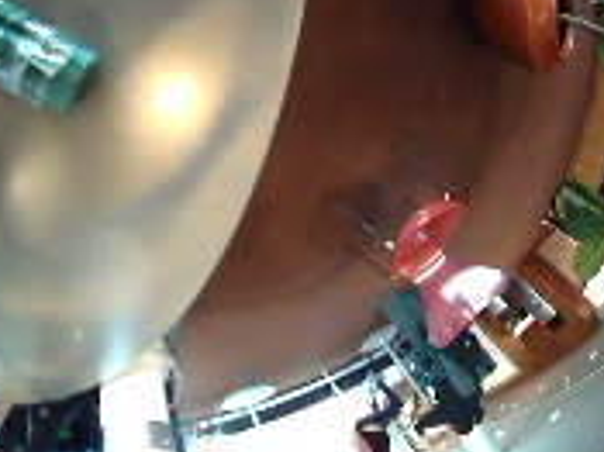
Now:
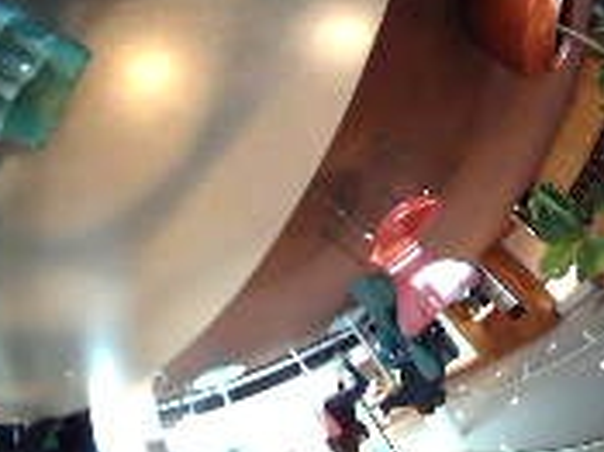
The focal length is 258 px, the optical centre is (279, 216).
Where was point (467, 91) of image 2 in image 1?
[481, 93]
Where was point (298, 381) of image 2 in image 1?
[330, 402]
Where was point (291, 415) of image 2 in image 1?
[322, 437]
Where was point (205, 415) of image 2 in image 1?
[233, 436]
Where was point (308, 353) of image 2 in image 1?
[341, 374]
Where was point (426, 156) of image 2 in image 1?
[446, 163]
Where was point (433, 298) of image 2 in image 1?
[465, 309]
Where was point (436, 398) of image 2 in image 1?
[473, 415]
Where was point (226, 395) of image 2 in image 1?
[255, 416]
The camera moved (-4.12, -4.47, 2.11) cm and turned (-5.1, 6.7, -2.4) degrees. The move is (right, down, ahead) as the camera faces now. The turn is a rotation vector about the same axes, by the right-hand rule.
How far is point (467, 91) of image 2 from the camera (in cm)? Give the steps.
In image 1: (481, 93)
Lens distortion: too large to triangulate
Depth by eye: about 130.8 cm
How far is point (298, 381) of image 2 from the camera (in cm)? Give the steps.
In image 1: (330, 402)
Lens distortion: too large to triangulate
Depth by eye: about 308.1 cm
